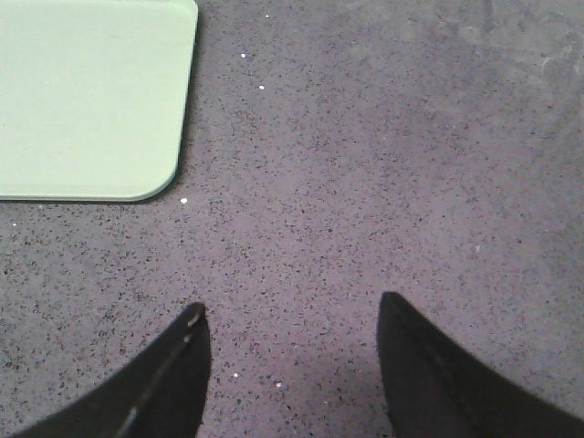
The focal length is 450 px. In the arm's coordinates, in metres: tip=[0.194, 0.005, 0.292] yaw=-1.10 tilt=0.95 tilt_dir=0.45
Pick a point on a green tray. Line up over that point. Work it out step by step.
Green tray: pixel (94, 70)
Spot straight below the gripper: (295, 433)
Error right in the image ~ -0.183 m
Error up in the image ~ 0.308 m
Image right, in the arm's axes = (cos(yaw), sin(yaw)) = (cos(-1.10), sin(-1.10)) = (0.454, -0.891)
Image up, in the arm's axes = (-sin(yaw), cos(yaw)) = (0.891, 0.454)
Move = error right * image right + error up * image up = -0.183 * (0.454, -0.891) + 0.308 * (0.891, 0.454) = (0.191, 0.303) m
Target = tip + move = (0.194, 0.005) + (0.191, 0.303) = (0.385, 0.308) m
Distance to move = sqrt(0.191**2 + 0.303**2) = 0.358 m
Lined up before the move (within 0.02 m)? 0.358 >= 0.02, so no
